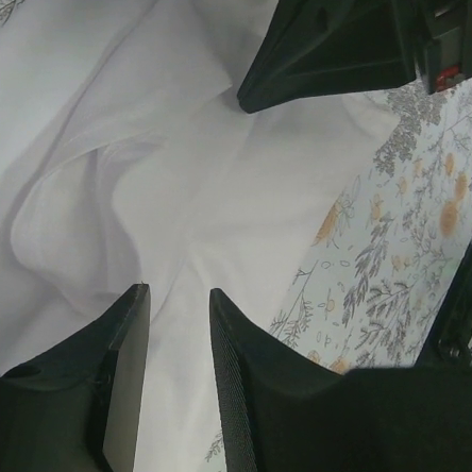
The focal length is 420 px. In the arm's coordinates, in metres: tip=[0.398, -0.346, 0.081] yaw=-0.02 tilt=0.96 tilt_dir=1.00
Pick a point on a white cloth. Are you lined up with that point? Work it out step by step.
White cloth: at (178, 192)
Spot straight below the gripper: (97, 271)
Offset right in the image ≈ 0.046 m
Offset up in the image ≈ 0.038 m
Image right, in the arm's axes = (cos(yaw), sin(yaw)) = (cos(-0.02), sin(-0.02)) = (1.000, -0.020)
Image up, in the arm's axes = (-sin(yaw), cos(yaw)) = (0.020, 1.000)
Move = offset right · image right + offset up · image up = 0.046 · (1.000, -0.020) + 0.038 · (0.020, 1.000) = (0.047, 0.037) m
Goal = tip + move = (0.398, -0.346) + (0.047, 0.037) = (0.445, -0.309) m
Distance to move = √(0.047² + 0.037²) = 0.060 m
Lined up (within 0.02 m)? 0.060 ≥ 0.02, so no
